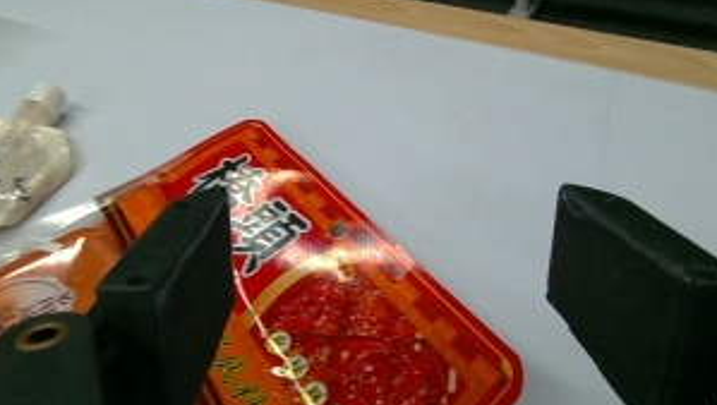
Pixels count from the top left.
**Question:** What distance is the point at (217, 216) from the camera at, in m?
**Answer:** Estimated at 0.087 m.

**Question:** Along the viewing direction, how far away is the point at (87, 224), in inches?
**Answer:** The point at (87, 224) sits about 8.9 in away.

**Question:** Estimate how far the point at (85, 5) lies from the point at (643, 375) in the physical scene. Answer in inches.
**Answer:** About 18.0 in, straight-line.

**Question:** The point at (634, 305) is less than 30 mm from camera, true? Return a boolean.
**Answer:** False

